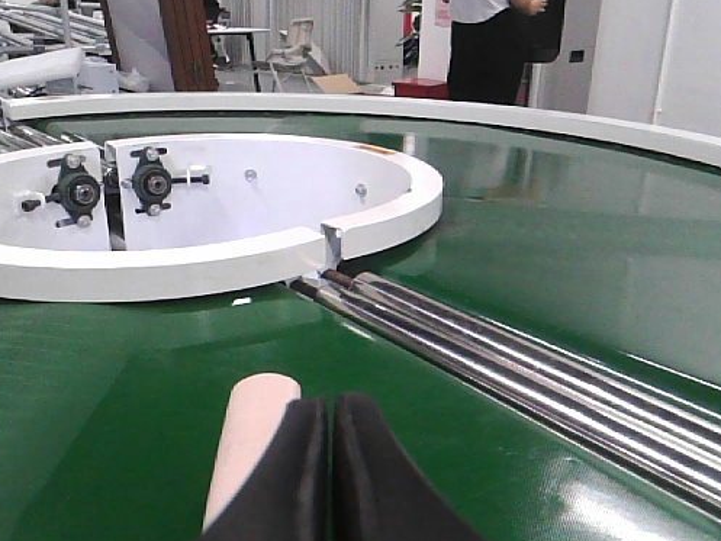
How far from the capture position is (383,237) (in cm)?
72.6

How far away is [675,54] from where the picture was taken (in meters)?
3.211

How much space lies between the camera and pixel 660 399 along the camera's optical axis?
49.4cm

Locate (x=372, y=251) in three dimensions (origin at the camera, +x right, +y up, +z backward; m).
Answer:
(0.012, 0.019, -0.719)

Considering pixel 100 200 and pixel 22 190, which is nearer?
pixel 22 190

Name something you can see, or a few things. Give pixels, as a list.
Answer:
- standing person [486, 2]

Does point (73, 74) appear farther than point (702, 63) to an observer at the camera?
No

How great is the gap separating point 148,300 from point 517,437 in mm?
331

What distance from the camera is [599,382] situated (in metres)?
0.512

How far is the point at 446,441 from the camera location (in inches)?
17.20

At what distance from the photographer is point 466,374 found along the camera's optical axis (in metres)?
0.516

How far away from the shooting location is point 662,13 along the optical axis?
3.205 metres

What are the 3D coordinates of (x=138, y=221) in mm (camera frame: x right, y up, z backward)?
(-344, 77, -1103)

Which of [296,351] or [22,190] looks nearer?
[296,351]

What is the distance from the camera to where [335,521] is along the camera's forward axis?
9.9 cm

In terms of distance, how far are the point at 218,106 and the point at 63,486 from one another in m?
1.354

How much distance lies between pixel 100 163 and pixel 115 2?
4.417 ft

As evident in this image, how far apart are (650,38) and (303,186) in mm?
2704
